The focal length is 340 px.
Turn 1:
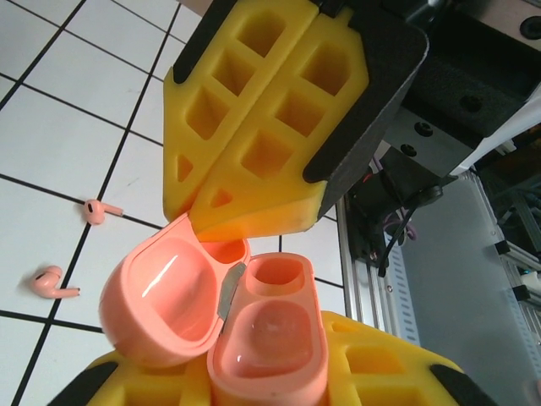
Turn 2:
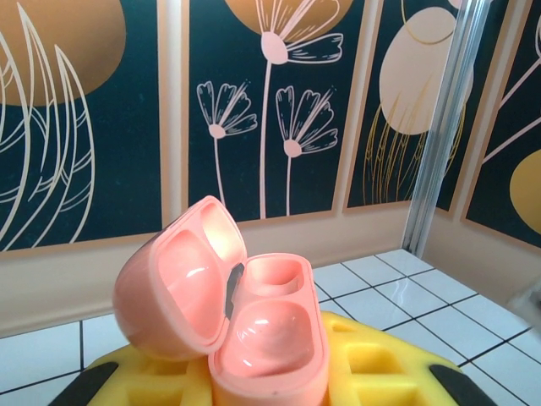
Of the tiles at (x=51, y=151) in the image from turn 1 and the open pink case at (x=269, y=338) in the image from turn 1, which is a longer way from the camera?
The tiles
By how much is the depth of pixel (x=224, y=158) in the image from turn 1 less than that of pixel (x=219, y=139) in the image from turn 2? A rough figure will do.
46cm
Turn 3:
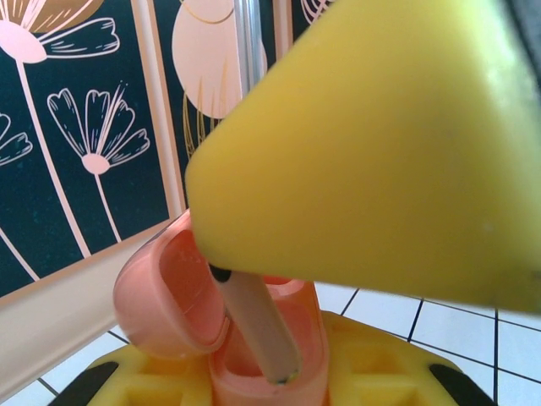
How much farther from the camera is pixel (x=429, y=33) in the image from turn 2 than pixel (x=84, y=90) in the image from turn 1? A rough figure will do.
33cm
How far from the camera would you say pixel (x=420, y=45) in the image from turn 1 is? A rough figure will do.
7cm
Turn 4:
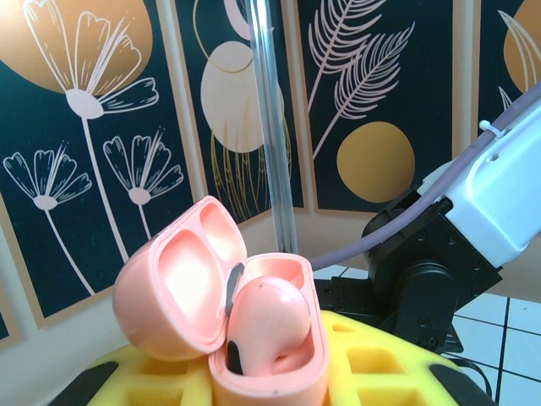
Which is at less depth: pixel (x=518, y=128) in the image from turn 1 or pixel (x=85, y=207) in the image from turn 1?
Pixel (x=85, y=207) in the image from turn 1
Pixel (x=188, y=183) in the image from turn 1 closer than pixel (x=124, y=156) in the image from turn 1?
Yes
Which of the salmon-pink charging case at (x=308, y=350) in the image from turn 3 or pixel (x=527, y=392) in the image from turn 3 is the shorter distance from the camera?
The salmon-pink charging case at (x=308, y=350) in the image from turn 3
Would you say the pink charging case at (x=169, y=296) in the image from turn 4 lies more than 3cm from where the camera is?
Yes
